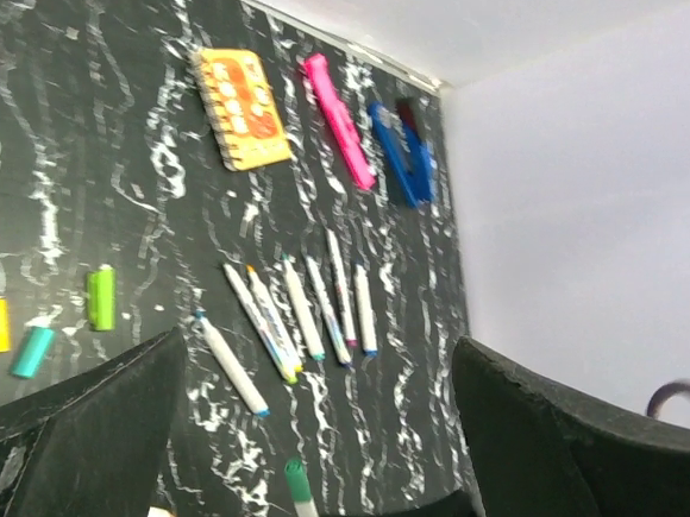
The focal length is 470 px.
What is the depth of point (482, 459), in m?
0.12
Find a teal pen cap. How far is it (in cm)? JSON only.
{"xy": [39, 340], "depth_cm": 27.9}
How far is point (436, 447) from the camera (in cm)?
65.0
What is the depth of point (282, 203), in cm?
46.5
